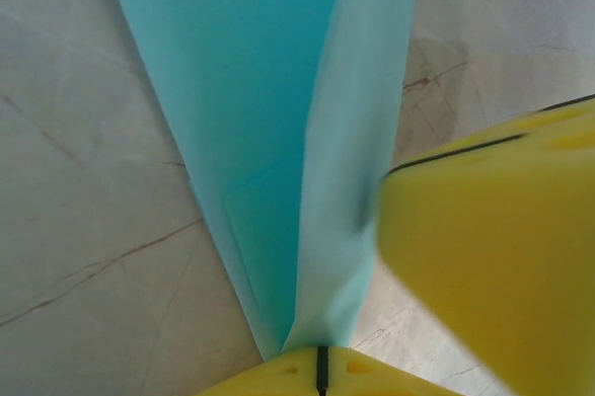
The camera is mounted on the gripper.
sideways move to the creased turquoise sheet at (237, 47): Left by 0.013 m.
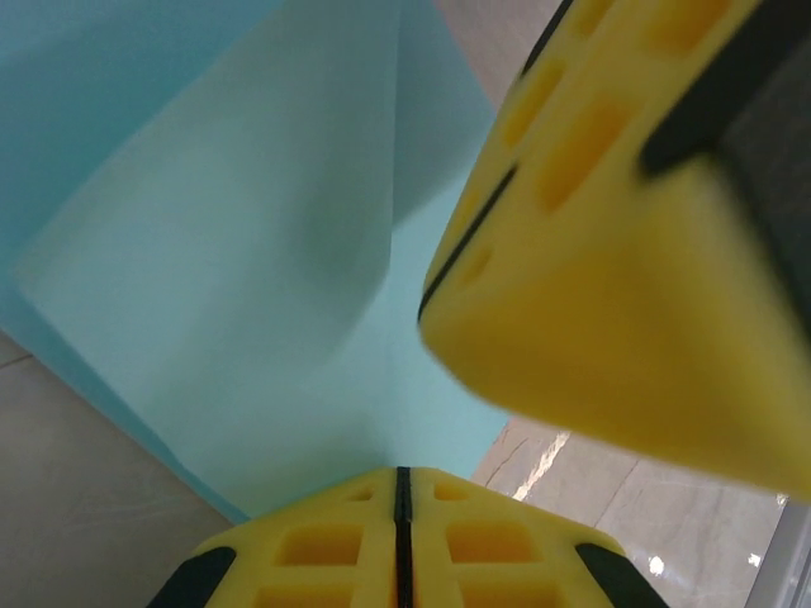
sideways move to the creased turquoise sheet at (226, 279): Left by 0.028 m.
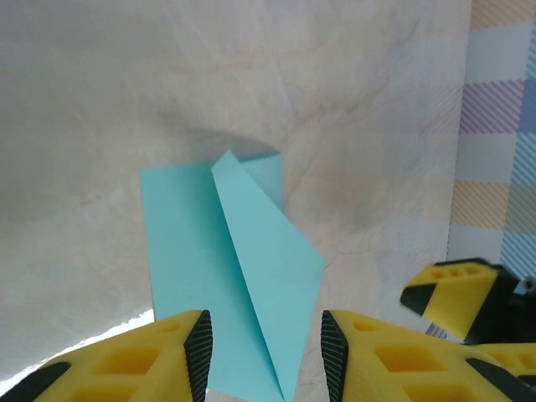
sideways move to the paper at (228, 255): Left by 0.020 m.
